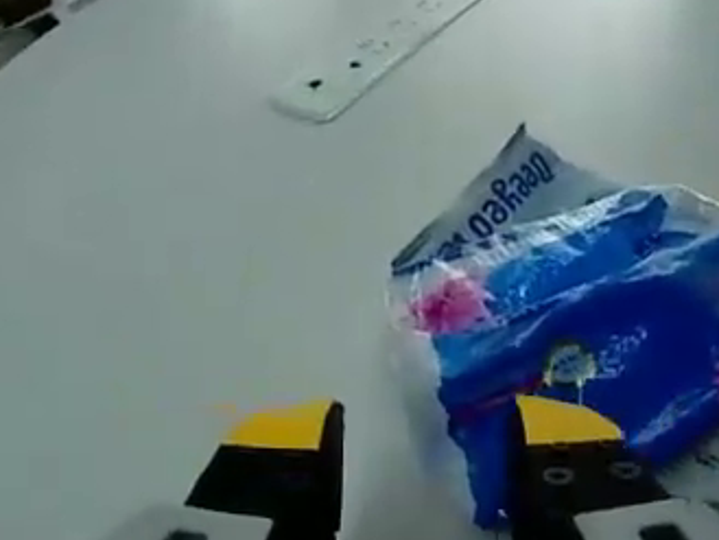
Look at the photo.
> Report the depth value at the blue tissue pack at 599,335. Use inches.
Approx. 5.4 inches.
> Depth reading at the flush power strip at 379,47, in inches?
Approx. 12.6 inches.
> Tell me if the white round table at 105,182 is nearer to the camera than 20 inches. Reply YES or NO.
YES.
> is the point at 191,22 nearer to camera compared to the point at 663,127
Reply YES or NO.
NO.
